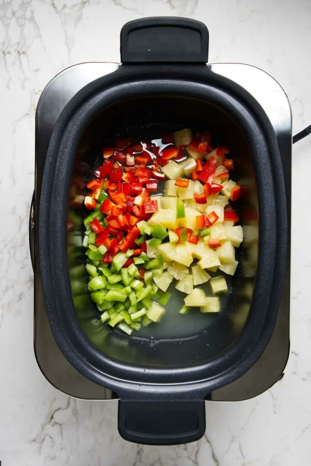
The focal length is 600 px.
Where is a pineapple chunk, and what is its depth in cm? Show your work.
Pixel: (164, 219)
Opposite edges: (149, 218), (177, 220)
Span in the image = sqrt((177 - 149)**2 + (220 - 218)**2) = 28 px
True span ~ 2.9 cm
Depth = focal length * true span / span in the image = 600 * 2.9 / 28 = 62.1 cm
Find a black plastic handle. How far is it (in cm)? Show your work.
Pixel: (164, 40)
Opposite edges: (120, 40), (208, 40)
Span in the image = 208 - 120 = 88 px
True span ~ 8.0 cm
Depth = focal length * true span / span in the image = 600 * 8.0 / 88 = 54.5 cm
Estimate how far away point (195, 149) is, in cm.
64.9
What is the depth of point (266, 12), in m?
0.679
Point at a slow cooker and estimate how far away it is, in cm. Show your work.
Pixel: (265, 213)
Opposite edges: (160, 17), (164, 441)
Span in the image = sqrt((164 - 160)**2 + (441 - 17)**2) = 424 px
True span ~ 39.9 cm
Depth = focal length * true span / span in the image = 600 * 39.9 / 424 = 56.5 cm
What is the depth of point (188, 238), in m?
0.638
